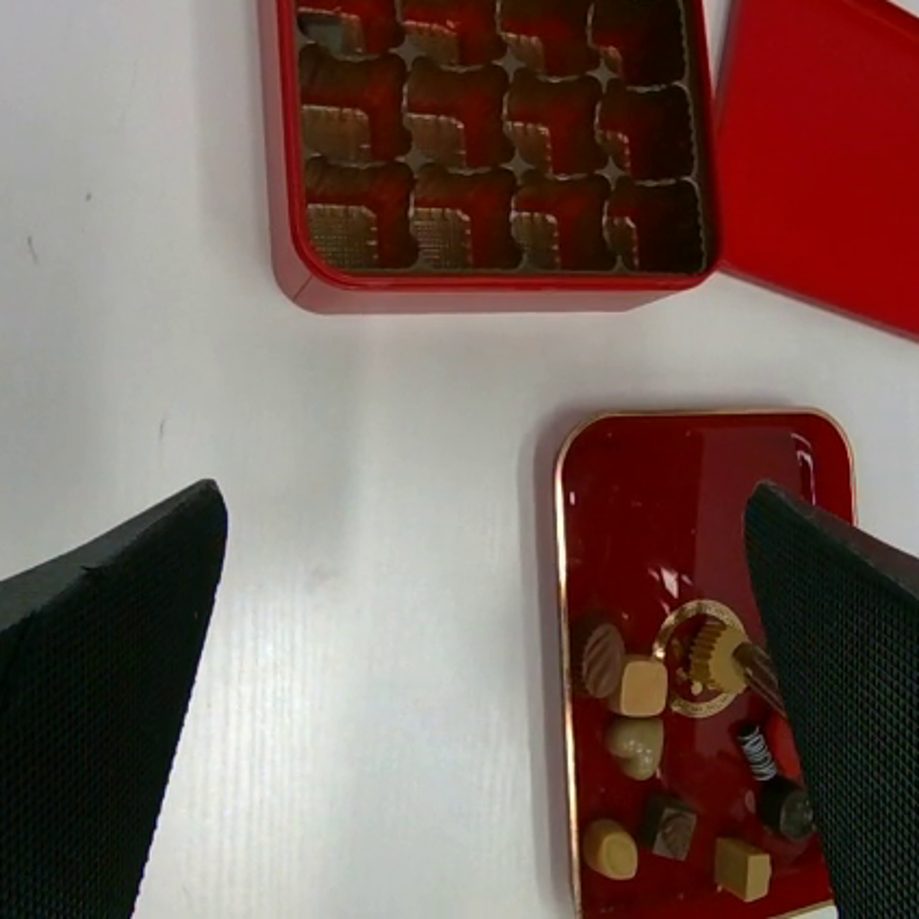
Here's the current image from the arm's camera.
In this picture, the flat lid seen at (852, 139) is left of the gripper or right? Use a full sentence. To line up with the flat lid seen at (852, 139), the gripper must shift right.
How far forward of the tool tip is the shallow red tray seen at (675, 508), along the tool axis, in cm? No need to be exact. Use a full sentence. The approach depth from the fingertips to the shallow red tray seen at (675, 508) is about 14 cm.
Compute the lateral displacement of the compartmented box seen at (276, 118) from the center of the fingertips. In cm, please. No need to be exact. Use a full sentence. The lateral shift required before the jaws line up with the compartmented box seen at (276, 118) is 8 cm left.
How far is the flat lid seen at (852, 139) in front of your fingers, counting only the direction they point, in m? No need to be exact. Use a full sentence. Along where the gripper points, the separation between its tips and the flat lid seen at (852, 139) is 0.33 m.
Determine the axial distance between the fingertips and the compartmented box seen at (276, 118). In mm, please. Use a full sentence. To be level with the compartmented box seen at (276, 118), the gripper must still advance 205 mm.
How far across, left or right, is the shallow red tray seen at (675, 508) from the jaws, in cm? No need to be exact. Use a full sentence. Compared with the fingertips, the shallow red tray seen at (675, 508) sits off to the side by 9 cm right.
